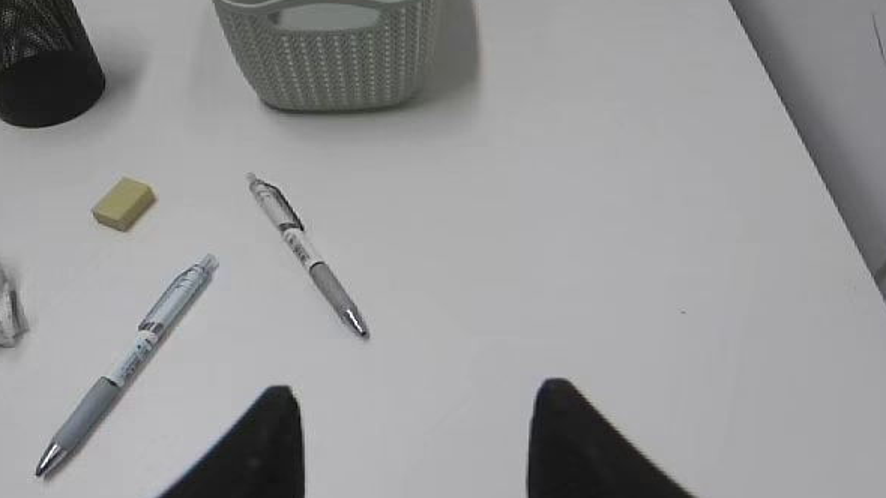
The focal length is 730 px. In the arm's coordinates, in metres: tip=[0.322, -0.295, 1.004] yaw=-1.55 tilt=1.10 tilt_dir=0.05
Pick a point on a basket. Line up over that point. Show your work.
Basket: at (325, 23)
Spot straight below the gripper: below the picture
Gap right in the picture ≈ -0.060 m
Gap up in the picture ≈ 0.371 m
Picture right, in the arm's axes = (cos(yaw), sin(yaw)) = (cos(-1.55), sin(-1.55)) = (0.021, -1.000)
Picture up, in the arm's axes = (-sin(yaw), cos(yaw)) = (1.000, 0.021)
Move = gap right * picture right + gap up * picture up = -0.060 * (0.021, -1.000) + 0.371 * (1.000, 0.021) = (0.370, 0.068) m
New position = tip + move = (0.322, -0.295) + (0.370, 0.068) = (0.692, -0.227) m
Length of the move = sqrt(0.370^2 + 0.068^2) = 0.376 m
Lined up before moving (within 0.02 m)? 0.376 >= 0.02, so no
